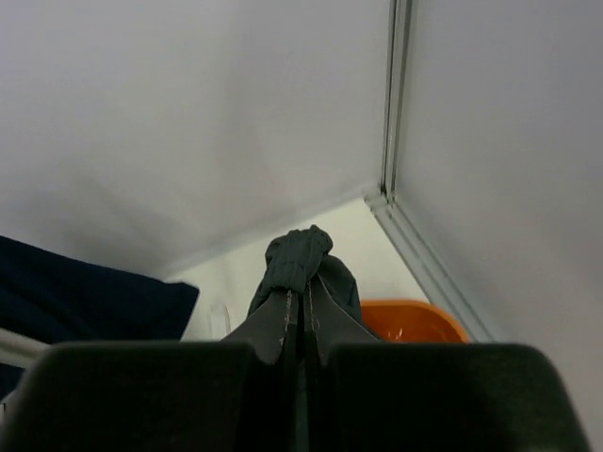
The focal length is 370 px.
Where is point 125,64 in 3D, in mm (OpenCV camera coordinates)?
(-226, -208, 459)

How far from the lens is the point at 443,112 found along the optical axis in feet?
1.809

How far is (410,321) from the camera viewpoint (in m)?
0.544

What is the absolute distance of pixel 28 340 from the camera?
276mm

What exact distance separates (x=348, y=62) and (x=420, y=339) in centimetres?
44.5

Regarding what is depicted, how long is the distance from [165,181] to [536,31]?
544mm

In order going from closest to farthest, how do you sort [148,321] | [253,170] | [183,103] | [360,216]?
1. [183,103]
2. [148,321]
3. [253,170]
4. [360,216]

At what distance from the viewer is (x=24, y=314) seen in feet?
1.206

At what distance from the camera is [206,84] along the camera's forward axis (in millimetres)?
518

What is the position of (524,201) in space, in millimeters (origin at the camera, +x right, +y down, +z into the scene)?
(275, -35, 460)

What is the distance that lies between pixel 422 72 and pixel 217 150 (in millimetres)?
347

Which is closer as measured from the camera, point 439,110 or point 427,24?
point 427,24

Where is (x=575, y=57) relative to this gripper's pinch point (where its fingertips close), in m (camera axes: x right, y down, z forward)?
(0.244, -0.174, 0.178)

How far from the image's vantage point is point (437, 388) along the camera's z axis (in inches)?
1.24

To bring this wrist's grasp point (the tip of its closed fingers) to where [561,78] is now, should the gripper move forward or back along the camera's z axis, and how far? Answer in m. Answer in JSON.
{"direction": "forward", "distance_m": 0.198}

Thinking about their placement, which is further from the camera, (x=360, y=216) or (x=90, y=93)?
(x=360, y=216)

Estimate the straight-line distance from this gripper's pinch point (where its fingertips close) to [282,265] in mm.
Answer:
27

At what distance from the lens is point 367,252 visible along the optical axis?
0.753 m

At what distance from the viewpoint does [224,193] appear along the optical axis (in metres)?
0.697

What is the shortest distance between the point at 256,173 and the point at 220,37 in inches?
10.19

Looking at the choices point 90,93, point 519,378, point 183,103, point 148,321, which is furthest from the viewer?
point 148,321

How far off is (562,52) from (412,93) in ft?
0.955

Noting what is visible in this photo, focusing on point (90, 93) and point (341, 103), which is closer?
point (90, 93)

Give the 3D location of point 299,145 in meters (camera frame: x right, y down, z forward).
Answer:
(-0.011, -0.155, 0.677)

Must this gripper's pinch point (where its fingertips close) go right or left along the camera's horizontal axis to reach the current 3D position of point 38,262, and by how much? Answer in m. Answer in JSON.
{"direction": "left", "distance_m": 0.316}

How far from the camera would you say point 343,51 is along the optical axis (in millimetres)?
559

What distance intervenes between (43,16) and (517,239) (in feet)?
2.066
